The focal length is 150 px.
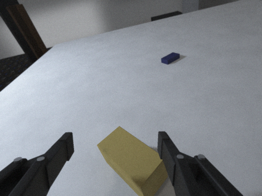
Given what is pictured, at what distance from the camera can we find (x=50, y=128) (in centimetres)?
30.0

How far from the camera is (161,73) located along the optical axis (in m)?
0.38

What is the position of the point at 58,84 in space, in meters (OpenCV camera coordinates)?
(-0.223, -0.042, 0.459)

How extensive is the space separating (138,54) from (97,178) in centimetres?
41.6

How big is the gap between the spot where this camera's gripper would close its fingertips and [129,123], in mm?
119

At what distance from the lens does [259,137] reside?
0.645 feet

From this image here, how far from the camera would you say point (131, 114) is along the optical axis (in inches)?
11.19

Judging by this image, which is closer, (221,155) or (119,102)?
(221,155)

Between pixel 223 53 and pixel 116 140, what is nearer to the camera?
pixel 116 140

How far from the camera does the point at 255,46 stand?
0.39 meters

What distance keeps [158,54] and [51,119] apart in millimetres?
354

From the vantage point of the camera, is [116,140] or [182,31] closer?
[116,140]

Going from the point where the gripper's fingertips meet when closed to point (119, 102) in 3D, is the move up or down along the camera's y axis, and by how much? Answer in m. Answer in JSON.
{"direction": "up", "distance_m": 0.035}

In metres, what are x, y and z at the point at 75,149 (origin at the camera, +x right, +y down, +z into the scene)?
(-0.091, 0.084, 0.245)

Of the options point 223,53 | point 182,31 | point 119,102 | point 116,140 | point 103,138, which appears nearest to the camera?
point 116,140

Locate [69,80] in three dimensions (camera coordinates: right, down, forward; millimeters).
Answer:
(-191, -54, 464)

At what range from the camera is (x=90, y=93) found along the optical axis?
374mm

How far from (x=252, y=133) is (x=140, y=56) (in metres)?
0.38

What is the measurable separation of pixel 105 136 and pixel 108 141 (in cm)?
6.7

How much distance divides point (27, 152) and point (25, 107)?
16.9 cm

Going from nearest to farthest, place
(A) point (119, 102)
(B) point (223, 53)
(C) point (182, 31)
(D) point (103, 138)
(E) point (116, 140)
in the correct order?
(E) point (116, 140), (D) point (103, 138), (A) point (119, 102), (B) point (223, 53), (C) point (182, 31)

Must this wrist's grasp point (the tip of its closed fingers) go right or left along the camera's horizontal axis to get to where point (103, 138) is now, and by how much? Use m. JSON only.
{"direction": "left", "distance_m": 0.032}

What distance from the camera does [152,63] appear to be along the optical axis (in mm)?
435

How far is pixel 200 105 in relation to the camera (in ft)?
0.86

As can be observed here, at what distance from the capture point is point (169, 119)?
0.836 feet

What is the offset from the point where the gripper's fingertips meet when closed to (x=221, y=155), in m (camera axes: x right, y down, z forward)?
(0.129, 0.030, 0.042)

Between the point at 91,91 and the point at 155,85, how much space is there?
0.532ft
